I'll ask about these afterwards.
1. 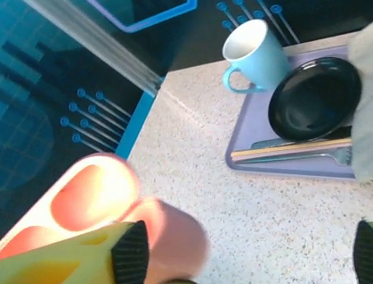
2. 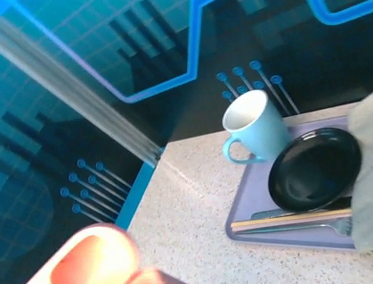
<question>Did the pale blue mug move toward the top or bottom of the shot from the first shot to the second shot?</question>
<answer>bottom</answer>
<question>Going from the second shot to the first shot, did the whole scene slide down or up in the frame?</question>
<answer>up</answer>
